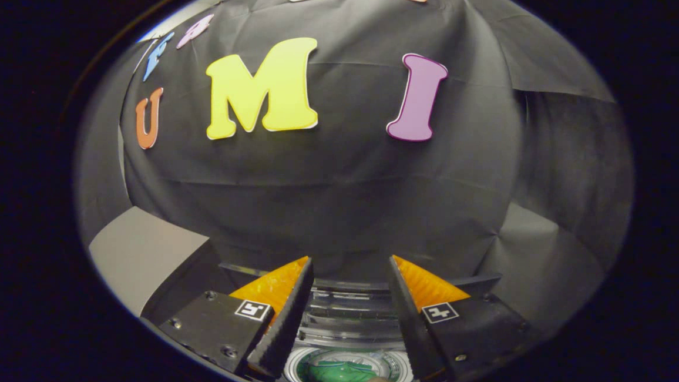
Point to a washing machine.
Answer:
(313,359)

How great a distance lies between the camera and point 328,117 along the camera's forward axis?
44.2cm

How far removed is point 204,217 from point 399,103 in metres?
0.839

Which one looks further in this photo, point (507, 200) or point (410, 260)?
point (410, 260)

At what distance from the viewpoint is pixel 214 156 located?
1.635ft

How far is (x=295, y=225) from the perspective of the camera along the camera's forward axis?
0.620 meters

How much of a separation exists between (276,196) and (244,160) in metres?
0.160

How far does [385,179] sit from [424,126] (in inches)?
8.20

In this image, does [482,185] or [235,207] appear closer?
[482,185]

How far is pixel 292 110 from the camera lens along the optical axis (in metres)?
0.425

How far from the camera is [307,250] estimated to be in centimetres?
68.0

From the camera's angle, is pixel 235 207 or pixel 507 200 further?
pixel 235 207

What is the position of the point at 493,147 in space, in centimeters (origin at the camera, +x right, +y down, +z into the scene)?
(41.5, -13.5, 37.4)

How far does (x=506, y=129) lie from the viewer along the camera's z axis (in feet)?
1.080

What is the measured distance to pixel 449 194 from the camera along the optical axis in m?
0.509

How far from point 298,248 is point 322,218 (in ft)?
0.642

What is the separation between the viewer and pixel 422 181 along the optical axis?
0.530 m

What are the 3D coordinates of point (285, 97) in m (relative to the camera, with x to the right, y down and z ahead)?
(-0.142, -0.266, 0.406)
